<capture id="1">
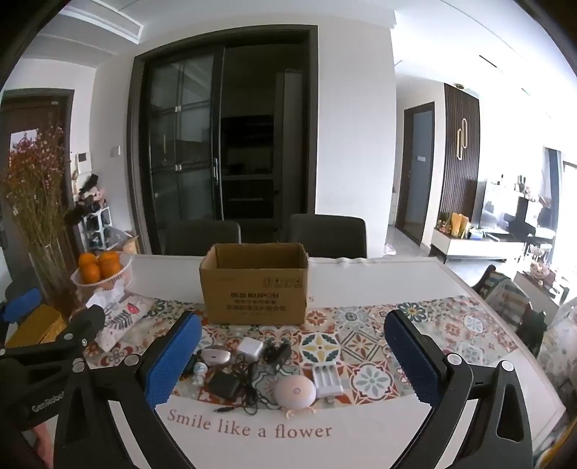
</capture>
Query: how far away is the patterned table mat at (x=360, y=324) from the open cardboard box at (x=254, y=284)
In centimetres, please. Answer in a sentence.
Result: The 3D distance between the open cardboard box at (x=254, y=284) and the patterned table mat at (x=360, y=324) comes to 27.6 centimeters.
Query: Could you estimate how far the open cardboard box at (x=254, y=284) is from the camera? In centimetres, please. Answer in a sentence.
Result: The range from the camera to the open cardboard box at (x=254, y=284) is 44.9 centimeters.
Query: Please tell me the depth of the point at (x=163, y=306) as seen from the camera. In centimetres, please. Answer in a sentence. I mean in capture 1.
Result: Measured from the camera, the point at (x=163, y=306) is 54.0 centimeters away.
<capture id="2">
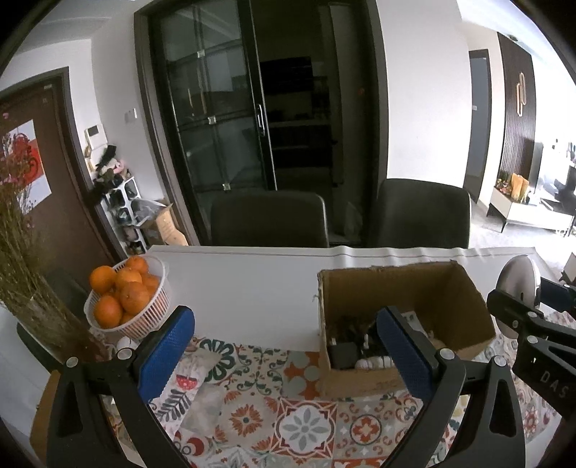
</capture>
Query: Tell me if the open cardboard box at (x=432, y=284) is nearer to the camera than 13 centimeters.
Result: no
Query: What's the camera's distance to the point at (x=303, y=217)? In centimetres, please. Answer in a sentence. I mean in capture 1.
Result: Relative to the camera, the point at (x=303, y=217) sits at a depth of 100.8 centimeters.
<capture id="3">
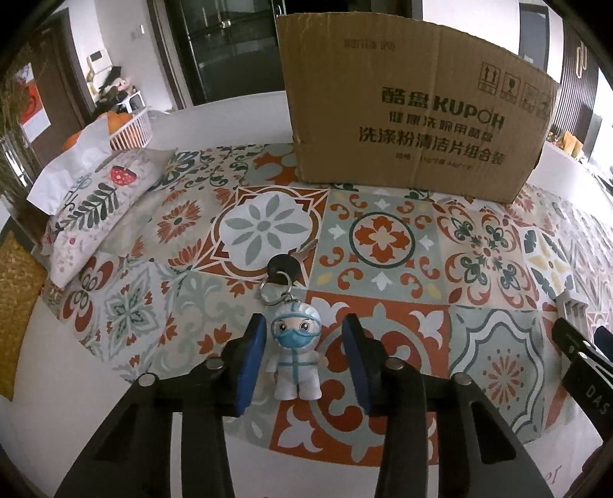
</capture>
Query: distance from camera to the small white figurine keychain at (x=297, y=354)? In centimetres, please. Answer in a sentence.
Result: The camera is separated from the small white figurine keychain at (x=297, y=354) by 10.7 centimeters.
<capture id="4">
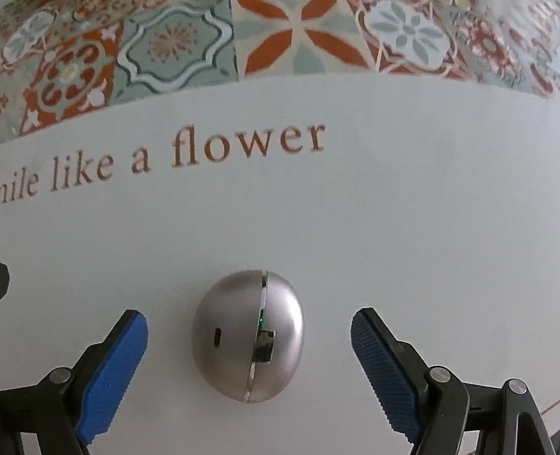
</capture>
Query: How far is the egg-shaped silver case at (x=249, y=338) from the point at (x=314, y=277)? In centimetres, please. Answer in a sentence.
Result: The real-world distance between the egg-shaped silver case at (x=249, y=338) and the point at (x=314, y=277) is approximately 5.3 centimeters.
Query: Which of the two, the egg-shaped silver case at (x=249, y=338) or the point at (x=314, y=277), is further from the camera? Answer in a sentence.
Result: Comparing the egg-shaped silver case at (x=249, y=338) with the point at (x=314, y=277), the object at greater depth is the point at (x=314, y=277).
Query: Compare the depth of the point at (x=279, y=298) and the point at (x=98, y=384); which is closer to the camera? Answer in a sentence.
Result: Between the point at (x=279, y=298) and the point at (x=98, y=384), the one more in the foreground is the point at (x=98, y=384).
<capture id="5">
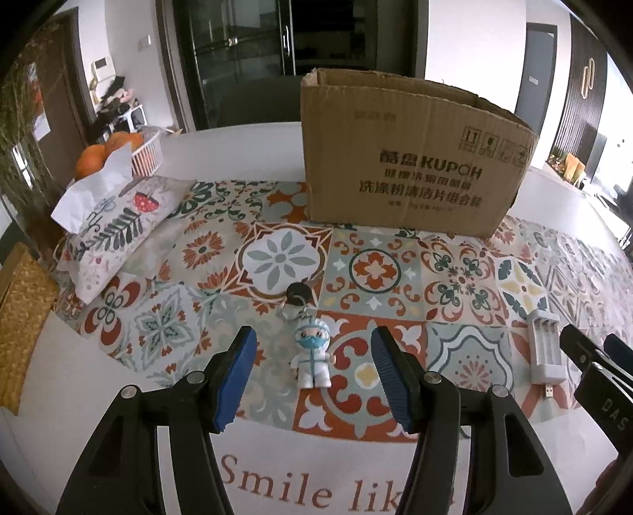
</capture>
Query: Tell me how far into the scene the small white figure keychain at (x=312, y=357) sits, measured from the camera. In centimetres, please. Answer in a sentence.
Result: The depth at the small white figure keychain at (x=312, y=357) is 15.7 centimeters.
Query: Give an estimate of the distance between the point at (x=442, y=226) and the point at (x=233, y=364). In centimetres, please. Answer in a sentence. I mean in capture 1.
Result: In the real scene, the point at (x=442, y=226) and the point at (x=233, y=364) are separated by 281.2 centimeters, point to point.
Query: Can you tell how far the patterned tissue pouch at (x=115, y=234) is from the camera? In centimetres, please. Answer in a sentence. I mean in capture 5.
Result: From where the picture was taken, the patterned tissue pouch at (x=115, y=234) is about 21.7 centimeters away.
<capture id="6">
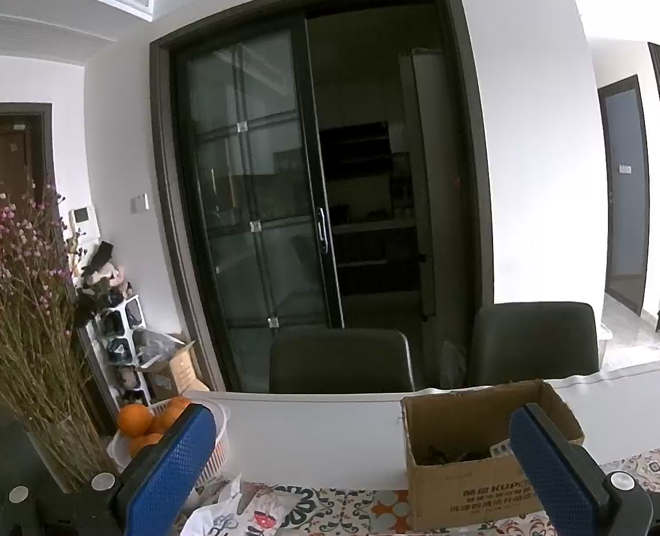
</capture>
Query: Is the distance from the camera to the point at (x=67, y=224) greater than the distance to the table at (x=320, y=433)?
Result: yes
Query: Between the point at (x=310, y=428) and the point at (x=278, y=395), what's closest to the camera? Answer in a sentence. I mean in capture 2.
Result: From the camera's viewpoint, the closer of the point at (x=310, y=428) and the point at (x=278, y=395) is the point at (x=310, y=428).
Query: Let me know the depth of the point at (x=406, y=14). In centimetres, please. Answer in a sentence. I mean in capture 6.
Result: From the lens, the point at (x=406, y=14) is about 165.9 centimeters away.
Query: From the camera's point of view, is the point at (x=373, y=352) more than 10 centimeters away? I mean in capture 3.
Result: no
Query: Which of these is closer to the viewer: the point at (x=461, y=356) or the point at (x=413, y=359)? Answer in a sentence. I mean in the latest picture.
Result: Between the point at (x=413, y=359) and the point at (x=461, y=356), the nearer to the camera turns out to be the point at (x=461, y=356).
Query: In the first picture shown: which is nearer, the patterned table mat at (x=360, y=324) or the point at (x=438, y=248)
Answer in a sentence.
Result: Looking at the patterned table mat at (x=360, y=324) and the point at (x=438, y=248), what sits nearer the lens is the patterned table mat at (x=360, y=324).
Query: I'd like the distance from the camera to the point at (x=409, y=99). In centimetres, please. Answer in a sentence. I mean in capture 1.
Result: Measured from the camera, the point at (x=409, y=99) is 259.3 centimeters away.
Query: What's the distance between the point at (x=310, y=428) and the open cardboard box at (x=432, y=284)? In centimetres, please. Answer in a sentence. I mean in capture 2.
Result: The Euclidean distance from the point at (x=310, y=428) to the open cardboard box at (x=432, y=284) measures 29.9 centimeters.
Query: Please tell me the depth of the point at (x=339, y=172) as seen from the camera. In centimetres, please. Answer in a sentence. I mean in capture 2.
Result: The estimated depth of the point at (x=339, y=172) from the camera is 149.6 centimeters.
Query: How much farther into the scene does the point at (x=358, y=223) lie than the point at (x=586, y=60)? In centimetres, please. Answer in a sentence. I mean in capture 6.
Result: Relative to the point at (x=586, y=60), the point at (x=358, y=223) is further back by 223.4 centimeters.
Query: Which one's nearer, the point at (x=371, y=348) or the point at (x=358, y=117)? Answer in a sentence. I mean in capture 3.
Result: Of the point at (x=358, y=117) and the point at (x=371, y=348), the one nearer the lens is the point at (x=371, y=348).
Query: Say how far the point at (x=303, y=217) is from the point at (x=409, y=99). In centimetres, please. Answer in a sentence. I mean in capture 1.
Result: The distance from the point at (x=303, y=217) to the point at (x=409, y=99) is 328.5 centimeters.
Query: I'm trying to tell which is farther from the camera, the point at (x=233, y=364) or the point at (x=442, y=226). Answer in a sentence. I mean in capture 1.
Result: Of the point at (x=233, y=364) and the point at (x=442, y=226), the more distant from the viewpoint is the point at (x=442, y=226).
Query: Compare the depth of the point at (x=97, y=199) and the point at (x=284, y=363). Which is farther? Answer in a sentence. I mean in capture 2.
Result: Between the point at (x=97, y=199) and the point at (x=284, y=363), the greater distance from the camera belongs to the point at (x=97, y=199).
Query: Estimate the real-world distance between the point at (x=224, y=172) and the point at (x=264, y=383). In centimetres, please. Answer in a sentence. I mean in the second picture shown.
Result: The distance of the point at (x=224, y=172) from the point at (x=264, y=383) is about 146.8 centimeters.
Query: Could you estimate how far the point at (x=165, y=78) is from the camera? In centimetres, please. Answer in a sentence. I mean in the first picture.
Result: The camera sees the point at (x=165, y=78) at a depth of 122.6 centimeters.
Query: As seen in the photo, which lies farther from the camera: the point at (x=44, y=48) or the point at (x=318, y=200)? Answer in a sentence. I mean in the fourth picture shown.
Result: Of the two, the point at (x=44, y=48) and the point at (x=318, y=200), the farther is the point at (x=44, y=48).
